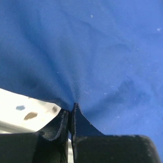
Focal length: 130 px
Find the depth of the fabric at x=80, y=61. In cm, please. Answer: Looks like 20.9 centimeters.
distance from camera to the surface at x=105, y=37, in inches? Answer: Looks like 8.5 inches.
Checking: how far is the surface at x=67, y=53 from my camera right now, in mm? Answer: 197 millimeters from the camera.
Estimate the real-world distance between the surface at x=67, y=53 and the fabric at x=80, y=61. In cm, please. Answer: Around 2.5 centimeters, point to point.
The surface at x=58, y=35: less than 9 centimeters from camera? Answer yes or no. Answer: no
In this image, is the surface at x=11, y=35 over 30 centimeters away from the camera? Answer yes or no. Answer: no
